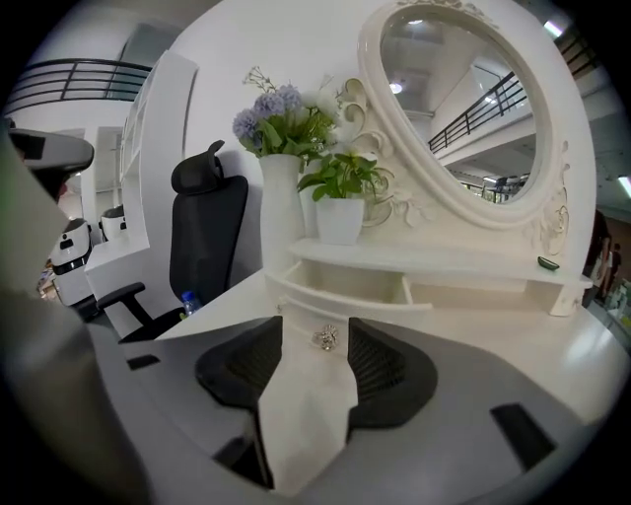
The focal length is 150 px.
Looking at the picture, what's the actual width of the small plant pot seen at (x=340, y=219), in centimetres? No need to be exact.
6
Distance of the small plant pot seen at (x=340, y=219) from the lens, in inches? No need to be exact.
8
